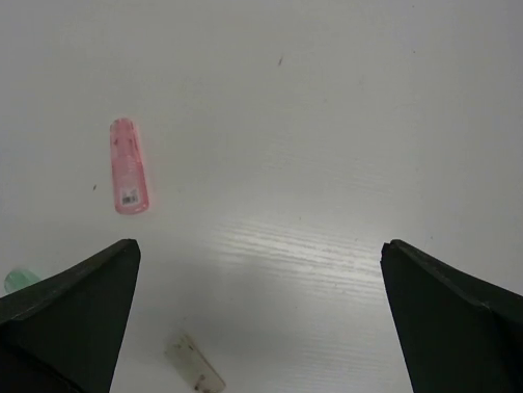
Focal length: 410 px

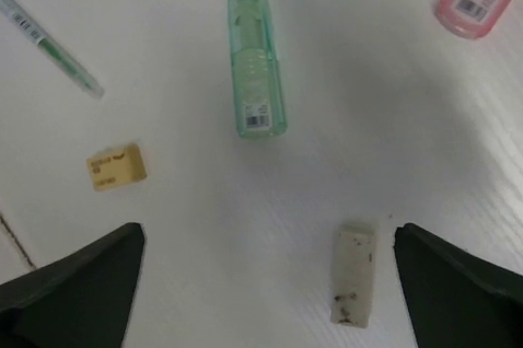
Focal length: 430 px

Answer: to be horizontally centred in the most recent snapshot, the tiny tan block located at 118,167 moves right.
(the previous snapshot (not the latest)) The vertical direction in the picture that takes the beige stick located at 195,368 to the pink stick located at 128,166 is up.
